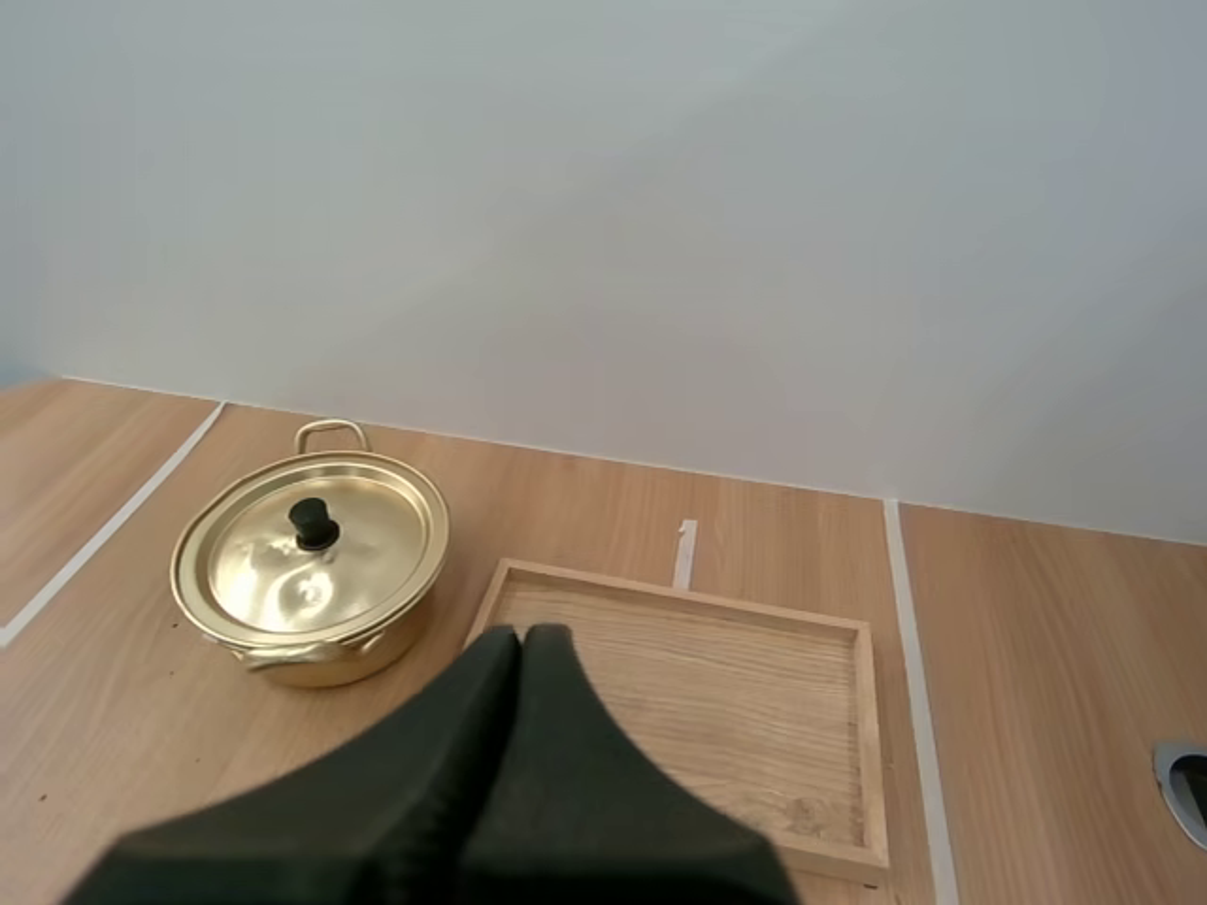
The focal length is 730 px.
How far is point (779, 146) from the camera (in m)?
0.450
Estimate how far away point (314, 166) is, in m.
0.518
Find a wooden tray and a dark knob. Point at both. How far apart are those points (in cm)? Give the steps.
Wooden tray: at (747, 698), depth ≈ 46.5 cm
Dark knob: at (315, 526), depth ≈ 45.2 cm
Difference in the image plane ≈ 29.2 cm
Depth difference = 46.5 − 45.2 = 1.3 cm
Distance = √(difference in the image plane² + depth difference²) = √(29.2² + 1.3²) = 29.2 cm
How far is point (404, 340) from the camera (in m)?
0.606
